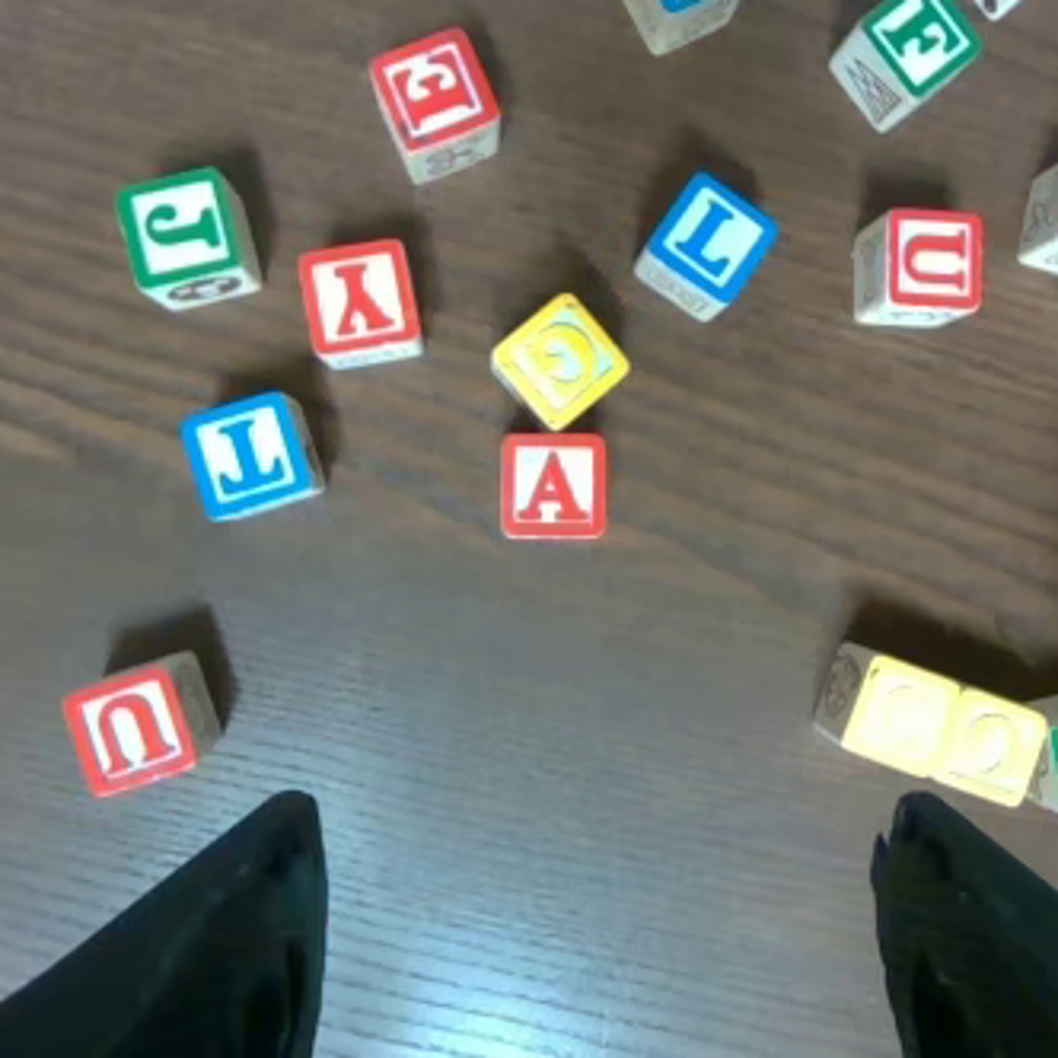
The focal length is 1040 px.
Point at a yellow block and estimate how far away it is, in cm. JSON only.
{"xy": [562, 361], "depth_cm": 30.4}
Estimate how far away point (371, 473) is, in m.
0.327
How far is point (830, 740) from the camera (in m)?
0.340
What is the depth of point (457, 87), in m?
0.301
